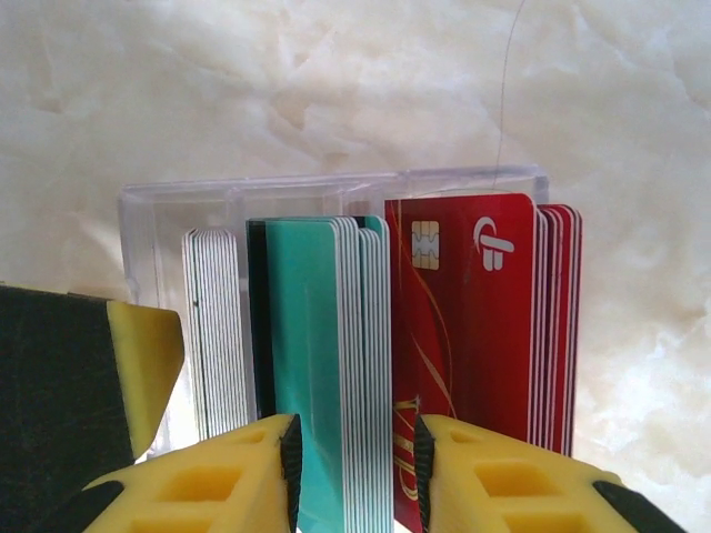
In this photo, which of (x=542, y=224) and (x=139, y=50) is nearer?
(x=542, y=224)

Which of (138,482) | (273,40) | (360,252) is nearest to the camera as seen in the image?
(138,482)

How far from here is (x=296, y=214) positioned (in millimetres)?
153

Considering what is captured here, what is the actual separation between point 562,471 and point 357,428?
0.131 ft

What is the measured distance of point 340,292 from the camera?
0.285 ft

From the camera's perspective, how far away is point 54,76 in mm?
151

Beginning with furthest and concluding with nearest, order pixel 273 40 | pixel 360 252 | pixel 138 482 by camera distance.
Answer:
pixel 273 40 → pixel 360 252 → pixel 138 482

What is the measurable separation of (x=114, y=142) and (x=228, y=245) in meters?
0.085

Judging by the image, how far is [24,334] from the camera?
78 mm

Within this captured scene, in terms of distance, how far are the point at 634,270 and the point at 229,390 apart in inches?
5.44

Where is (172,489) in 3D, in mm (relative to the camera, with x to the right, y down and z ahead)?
(-28, 33, 66)

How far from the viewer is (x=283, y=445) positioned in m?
0.078

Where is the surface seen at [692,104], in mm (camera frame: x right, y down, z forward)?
(111, -55, 142)

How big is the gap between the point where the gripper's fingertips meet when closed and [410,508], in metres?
0.031

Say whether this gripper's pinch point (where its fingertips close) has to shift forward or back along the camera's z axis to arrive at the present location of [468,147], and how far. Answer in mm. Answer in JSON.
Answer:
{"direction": "forward", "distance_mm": 54}

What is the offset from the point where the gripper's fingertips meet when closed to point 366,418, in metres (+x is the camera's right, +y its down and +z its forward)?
(0.002, -0.005, -0.003)

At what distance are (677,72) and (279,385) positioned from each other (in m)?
0.158

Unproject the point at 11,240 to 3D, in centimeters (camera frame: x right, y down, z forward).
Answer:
(-12.8, -1.1, 16.0)

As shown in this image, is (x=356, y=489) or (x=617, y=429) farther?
(x=617, y=429)

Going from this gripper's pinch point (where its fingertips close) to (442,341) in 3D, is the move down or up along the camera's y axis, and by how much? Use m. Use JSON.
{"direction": "up", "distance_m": 0.020}

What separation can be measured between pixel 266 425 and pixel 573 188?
12.6 centimetres

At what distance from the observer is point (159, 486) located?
0.063 meters

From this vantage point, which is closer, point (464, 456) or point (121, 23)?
point (464, 456)

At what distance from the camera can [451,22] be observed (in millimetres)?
142

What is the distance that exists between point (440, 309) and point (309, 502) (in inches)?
2.18

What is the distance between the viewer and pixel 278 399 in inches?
4.35

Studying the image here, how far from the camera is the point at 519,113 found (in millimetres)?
145
